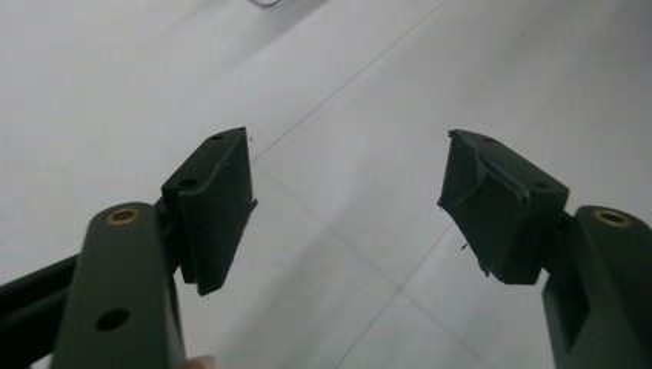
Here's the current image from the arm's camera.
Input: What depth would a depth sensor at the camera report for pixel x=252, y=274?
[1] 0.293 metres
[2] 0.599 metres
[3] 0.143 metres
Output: 3
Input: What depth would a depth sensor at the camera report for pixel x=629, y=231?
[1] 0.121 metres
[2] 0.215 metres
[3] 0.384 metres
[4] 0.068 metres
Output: 4
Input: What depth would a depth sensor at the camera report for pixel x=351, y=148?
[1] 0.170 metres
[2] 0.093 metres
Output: 1
